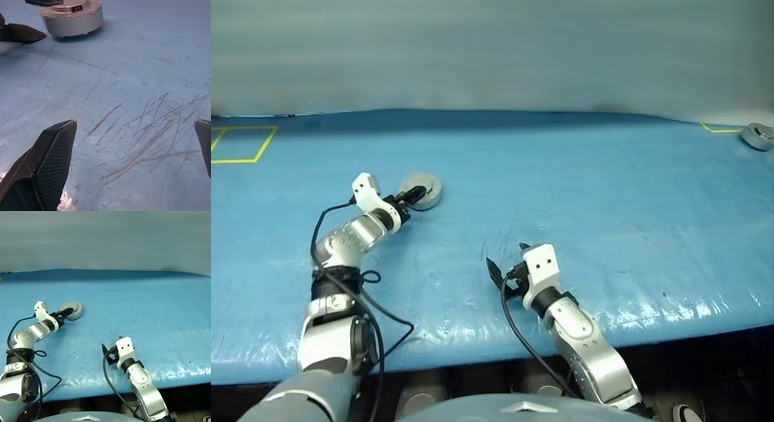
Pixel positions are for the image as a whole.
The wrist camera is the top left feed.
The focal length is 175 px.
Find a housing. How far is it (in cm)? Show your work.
Location: (71, 18)
Edge pixels: (43, 21), (102, 14)
Size in the image = √((102 − 43)² + (21 − 14)²) = 59 px
Physical size ≈ 9.1 cm
Depth = focal length × physical size / size in the image = 175 × 9.1 / 59 = 27.0 cm
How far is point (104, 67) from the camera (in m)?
0.214
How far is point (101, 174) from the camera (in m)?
0.122
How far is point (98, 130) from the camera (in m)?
0.149
